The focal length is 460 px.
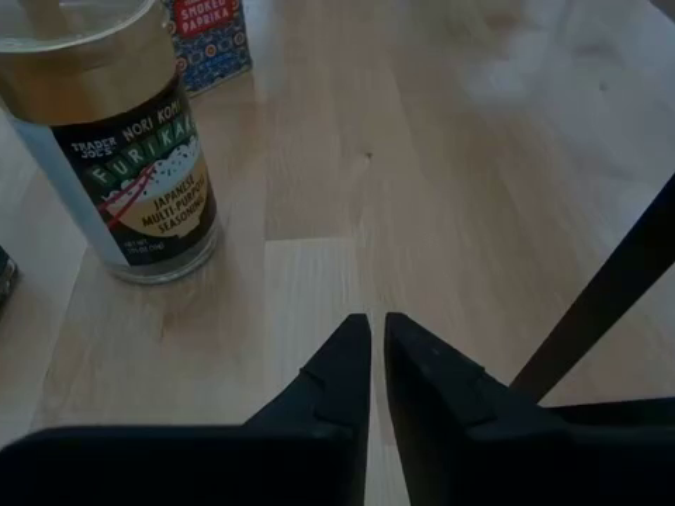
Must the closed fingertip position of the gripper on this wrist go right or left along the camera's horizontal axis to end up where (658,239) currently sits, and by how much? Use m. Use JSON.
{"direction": "right", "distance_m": 0.047}

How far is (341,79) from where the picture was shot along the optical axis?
315 mm

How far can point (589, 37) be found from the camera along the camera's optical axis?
0.36m

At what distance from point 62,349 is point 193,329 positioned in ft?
0.18

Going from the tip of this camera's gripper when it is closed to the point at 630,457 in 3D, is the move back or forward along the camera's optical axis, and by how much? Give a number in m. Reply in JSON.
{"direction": "back", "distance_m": 0.074}

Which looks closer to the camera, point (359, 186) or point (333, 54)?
point (359, 186)

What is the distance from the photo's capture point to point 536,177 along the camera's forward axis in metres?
0.26

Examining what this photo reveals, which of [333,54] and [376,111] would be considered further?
[333,54]

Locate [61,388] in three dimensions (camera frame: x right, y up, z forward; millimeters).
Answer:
(-110, -54, 179)

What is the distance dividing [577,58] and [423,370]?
357mm

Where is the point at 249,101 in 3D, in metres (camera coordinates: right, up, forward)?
(-0.057, 0.098, 0.296)

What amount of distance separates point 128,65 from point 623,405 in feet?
0.72

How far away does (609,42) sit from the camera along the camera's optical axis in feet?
1.18

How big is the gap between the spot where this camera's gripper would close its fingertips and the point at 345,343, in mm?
24

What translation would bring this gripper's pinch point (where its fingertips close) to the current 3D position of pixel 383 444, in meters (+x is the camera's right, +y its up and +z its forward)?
(0.008, -0.053, 0.062)

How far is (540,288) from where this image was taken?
0.22 meters

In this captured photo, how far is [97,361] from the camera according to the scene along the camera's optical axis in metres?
0.19

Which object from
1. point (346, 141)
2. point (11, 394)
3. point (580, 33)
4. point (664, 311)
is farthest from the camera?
point (580, 33)

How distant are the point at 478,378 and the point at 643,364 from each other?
165 millimetres

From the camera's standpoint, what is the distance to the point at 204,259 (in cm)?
21.8

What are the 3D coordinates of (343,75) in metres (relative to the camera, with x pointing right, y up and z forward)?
(0.004, 0.124, 0.319)

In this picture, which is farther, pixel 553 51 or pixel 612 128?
pixel 553 51

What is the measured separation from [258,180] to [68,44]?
0.435 feet

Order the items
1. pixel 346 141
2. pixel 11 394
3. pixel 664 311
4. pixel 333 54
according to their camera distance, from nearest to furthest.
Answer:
pixel 11 394 < pixel 664 311 < pixel 346 141 < pixel 333 54

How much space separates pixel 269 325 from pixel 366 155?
0.12 m

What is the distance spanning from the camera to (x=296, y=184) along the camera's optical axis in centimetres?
25.3

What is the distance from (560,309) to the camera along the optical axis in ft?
0.69
